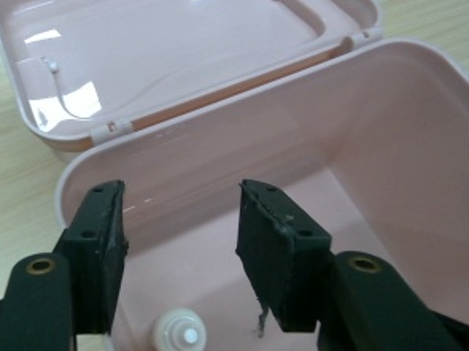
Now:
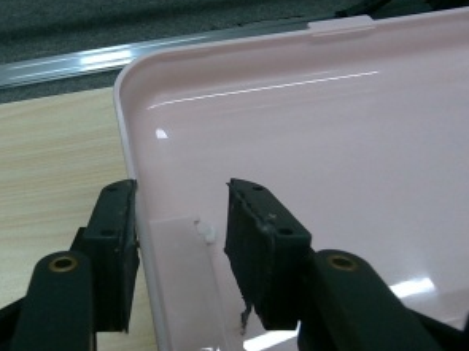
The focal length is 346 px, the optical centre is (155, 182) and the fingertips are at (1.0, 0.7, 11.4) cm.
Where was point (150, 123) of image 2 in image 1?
[19, 23]
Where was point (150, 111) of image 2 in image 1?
[15, 16]
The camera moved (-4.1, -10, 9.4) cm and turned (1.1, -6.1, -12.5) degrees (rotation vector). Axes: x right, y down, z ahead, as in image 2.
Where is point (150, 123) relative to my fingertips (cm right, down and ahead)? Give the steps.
Same point in image 1: (19, 23)
Lens distortion: small
With the camera's turn undone = (19, 23) rotated by (-1.1, 6.1, 12.5) degrees = (96, 15)
Parallax in y = 15 - 123 = -108 px
Pixels from centre = 15 - 182 = -167 px
Depth = (focal length × move down - pixels from centre × move ahead) / parallax = (346 × (-10) - (-167) × 9.4) / (-108) = (-3460 - (-1569.8)) / (-108) = -1890.2 / (-108) = 17.5 cm
Right of the camera = (x - centre x) × depth / focal length = (150 - 155) × 17.5 / 346 = -0.3 cm
Down from the camera = (y - centre y) × depth / focal length = (123 - 182) × 17.5 / 346 = -3.0 cm
Offset = (right, down, depth) - fingertips = (-0.3, -3.0, 17.5) - (1.0, 0.7, 11.4) = (-1.3, -3.7, 6.1) cm
Between the fingers? no
